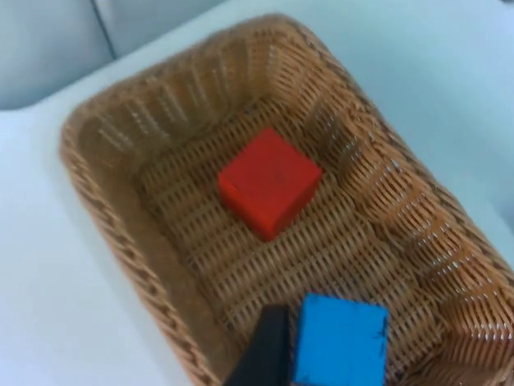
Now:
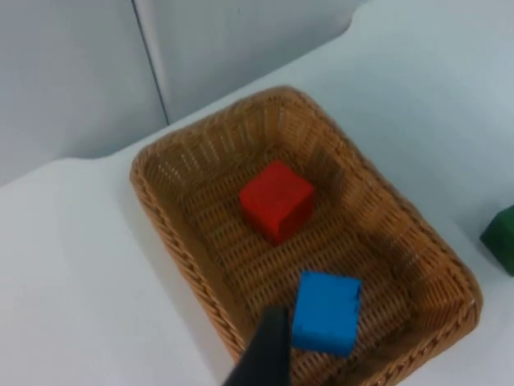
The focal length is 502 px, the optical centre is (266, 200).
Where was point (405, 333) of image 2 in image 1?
[434, 362]
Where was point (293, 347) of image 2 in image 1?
[294, 384]
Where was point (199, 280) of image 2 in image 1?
[164, 309]
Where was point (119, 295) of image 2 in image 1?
[54, 309]
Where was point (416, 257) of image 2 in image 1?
[454, 265]
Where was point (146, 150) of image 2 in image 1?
[80, 111]
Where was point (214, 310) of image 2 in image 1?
[187, 357]
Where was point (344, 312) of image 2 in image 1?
[366, 355]
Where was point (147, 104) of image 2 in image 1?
[83, 33]
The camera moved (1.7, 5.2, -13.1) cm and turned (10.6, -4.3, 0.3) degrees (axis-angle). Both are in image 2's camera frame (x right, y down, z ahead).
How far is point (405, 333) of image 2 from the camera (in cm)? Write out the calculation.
Match in image 1: (434, 362)
Lens distortion: small
With the camera's turn undone = (434, 362) rotated by (-10.6, 4.3, -0.3) degrees = (495, 478)
Shift in y = 478 - 333 = 145 px
Pixels from centre = 478 - 200 = 278 px
Depth = (focal length * move down - pixels from centre * move ahead) / shift = (502 * 5.2 - 278 * (-13.1)) / 145 = (2610.4 - (-3641.8)) / 145 = 6252.2 / 145 = 43.1 cm
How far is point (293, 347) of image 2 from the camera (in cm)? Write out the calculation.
Match in image 1: (294, 384)
Lens distortion: small
With the camera's turn undone = (294, 384) rotated by (-10.6, 4.3, -0.3) degrees = (338, 500)
Shift in y = 500 - 347 = 153 px
Pixels from centre = 500 - 200 = 300 px
Depth = (focal length * move down - pixels from centre * move ahead) / shift = (502 * 5.2 - 300 * (-13.1)) / 153 = (2610.4 - (-3930)) / 153 = 6540.4 / 153 = 42.7 cm
